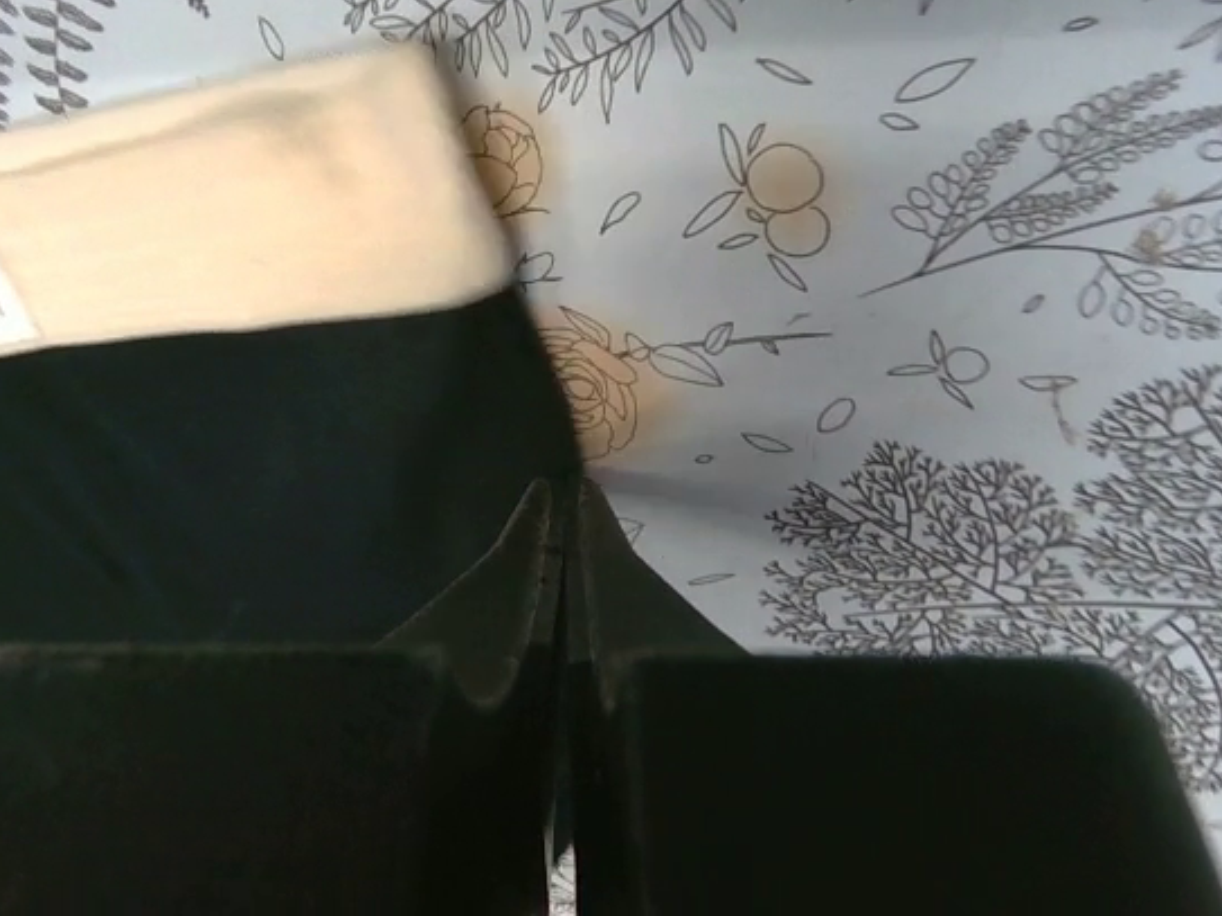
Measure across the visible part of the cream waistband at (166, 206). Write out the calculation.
True size ≈ 4.2 cm
Edges: (149, 100), (186, 331)
Size in pixels = √((186 - 149)² + (331 - 100)²) = 234 px
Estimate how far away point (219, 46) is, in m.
0.14
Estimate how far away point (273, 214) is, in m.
0.14
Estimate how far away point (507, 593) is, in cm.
9.4
